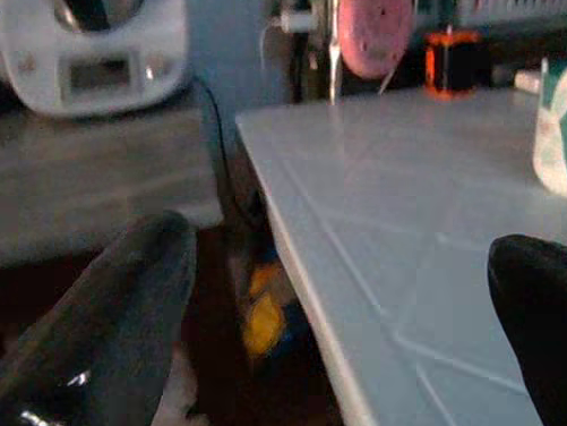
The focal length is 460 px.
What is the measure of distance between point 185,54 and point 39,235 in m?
0.432

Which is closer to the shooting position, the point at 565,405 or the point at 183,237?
the point at 565,405

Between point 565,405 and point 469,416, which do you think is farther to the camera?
point 469,416

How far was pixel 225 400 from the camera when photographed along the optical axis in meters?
0.529

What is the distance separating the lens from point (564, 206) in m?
0.332

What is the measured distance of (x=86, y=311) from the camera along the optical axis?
2.59 inches

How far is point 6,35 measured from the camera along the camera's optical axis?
2.355ft

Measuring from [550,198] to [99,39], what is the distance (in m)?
0.676

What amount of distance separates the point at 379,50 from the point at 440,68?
9.3 cm

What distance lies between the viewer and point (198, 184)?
1.449 feet

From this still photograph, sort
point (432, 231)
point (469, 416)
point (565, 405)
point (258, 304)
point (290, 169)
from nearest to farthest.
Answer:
point (565, 405) → point (469, 416) → point (432, 231) → point (290, 169) → point (258, 304)

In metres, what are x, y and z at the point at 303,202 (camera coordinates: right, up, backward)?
(0.018, 0.009, -0.391)

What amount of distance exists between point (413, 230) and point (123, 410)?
0.940 ft

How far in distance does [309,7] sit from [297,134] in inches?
14.52

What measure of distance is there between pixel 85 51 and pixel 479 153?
1.963 feet

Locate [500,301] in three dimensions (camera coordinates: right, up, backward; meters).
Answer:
(0.046, -0.019, -0.093)

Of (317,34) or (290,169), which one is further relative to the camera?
(317,34)

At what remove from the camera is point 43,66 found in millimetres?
705

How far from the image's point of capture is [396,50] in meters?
0.652

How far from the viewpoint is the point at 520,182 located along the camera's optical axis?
376mm

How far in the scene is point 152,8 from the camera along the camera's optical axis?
29.16 inches

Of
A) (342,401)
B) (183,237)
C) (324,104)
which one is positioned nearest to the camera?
(183,237)

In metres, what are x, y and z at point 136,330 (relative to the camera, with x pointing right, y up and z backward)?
(-0.022, -0.018, -0.070)
